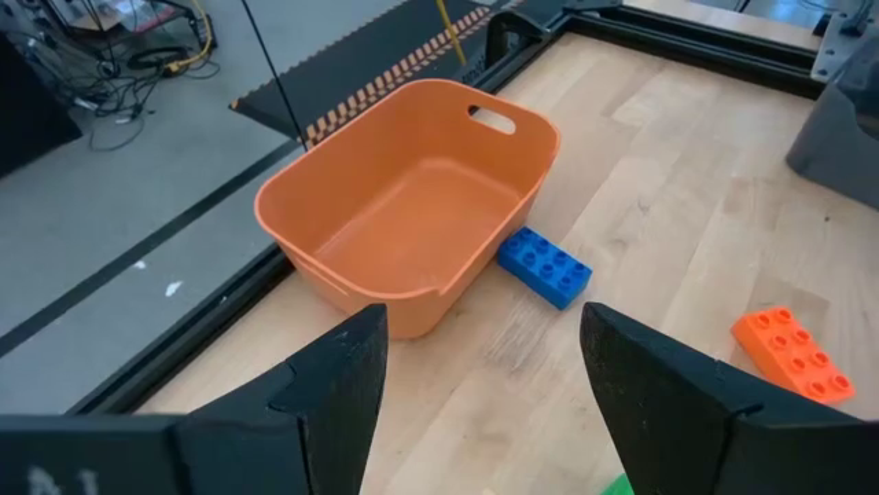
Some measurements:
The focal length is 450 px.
Operator: How far in the gripper's pointing direction does the blue block at (544, 267) lie beyond the fingertips?
Robot: 0.21 m
Operator: How far must I translate sideways so my jaws align with the blue block at (544, 267)?
Robot: 0.06 m to the right
Operator: How close are the fingertips to the orange bin at (389, 212), distance-wise?
Robot: 0.29 m
